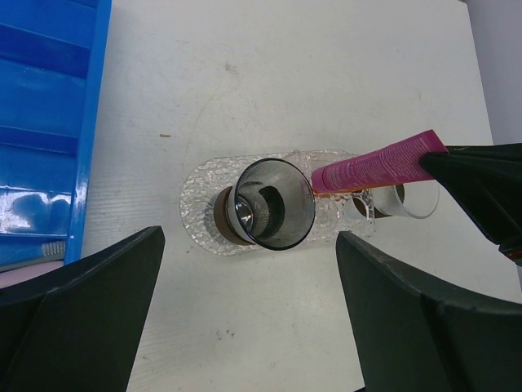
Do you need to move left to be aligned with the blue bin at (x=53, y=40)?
Yep.

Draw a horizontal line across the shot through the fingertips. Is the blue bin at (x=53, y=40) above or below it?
Above.

